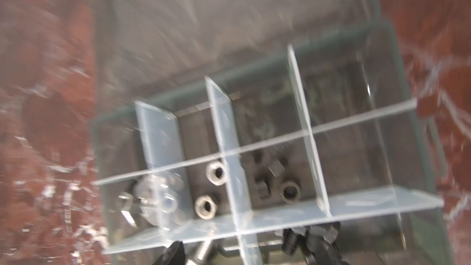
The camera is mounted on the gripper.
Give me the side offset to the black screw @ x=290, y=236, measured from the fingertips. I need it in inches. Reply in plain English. To line the gripper up with the black screw @ x=290, y=236, it needs to move 1.6 in to the right.
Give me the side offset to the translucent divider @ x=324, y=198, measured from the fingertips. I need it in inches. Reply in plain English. To line the gripper up with the translucent divider @ x=324, y=198, it needs to move 2.2 in to the right.
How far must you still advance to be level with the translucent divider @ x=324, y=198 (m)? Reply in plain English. The forward offset of the translucent divider @ x=324, y=198 from the gripper's fingertips along the gripper's axis is 0.042 m.
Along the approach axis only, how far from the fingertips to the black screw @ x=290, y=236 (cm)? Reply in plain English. Moving straight along its axis, the tool tip reaches the level of the black screw @ x=290, y=236 after 6.0 cm.
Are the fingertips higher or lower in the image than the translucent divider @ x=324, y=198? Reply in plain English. The fingertips are lower in the image.
